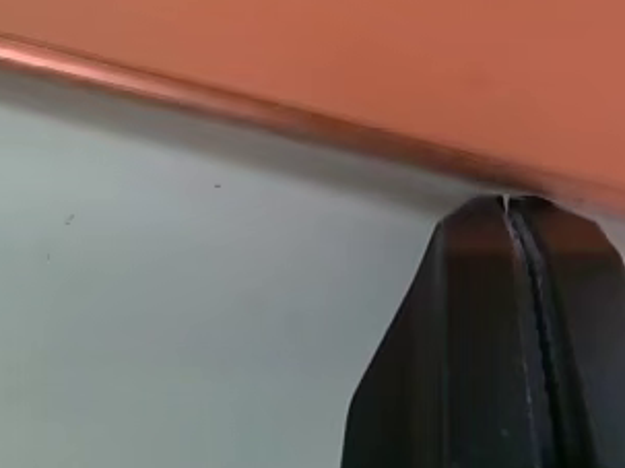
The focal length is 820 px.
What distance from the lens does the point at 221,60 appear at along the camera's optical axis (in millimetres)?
86

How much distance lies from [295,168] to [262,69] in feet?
0.048

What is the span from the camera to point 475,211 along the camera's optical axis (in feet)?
0.261

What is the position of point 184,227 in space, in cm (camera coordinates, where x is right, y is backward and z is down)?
(-1.4, -9.7, -0.1)

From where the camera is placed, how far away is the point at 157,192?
0.097 meters

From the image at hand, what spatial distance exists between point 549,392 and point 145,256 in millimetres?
52

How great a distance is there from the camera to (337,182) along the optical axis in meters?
0.097

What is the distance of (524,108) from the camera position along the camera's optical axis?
9.0 centimetres

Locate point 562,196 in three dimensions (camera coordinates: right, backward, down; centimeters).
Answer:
(3.0, -9.4, -0.4)

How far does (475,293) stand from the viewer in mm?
69

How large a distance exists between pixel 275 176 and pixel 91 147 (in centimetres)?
2.1

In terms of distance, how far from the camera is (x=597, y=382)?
0.060m

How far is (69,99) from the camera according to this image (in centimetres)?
9.6

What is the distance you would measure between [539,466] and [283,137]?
0.173ft

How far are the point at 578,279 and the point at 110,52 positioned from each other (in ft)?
0.170

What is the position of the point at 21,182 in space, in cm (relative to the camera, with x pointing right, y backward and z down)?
(-3.2, -9.6, -0.6)

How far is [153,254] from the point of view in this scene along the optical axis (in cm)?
9.7
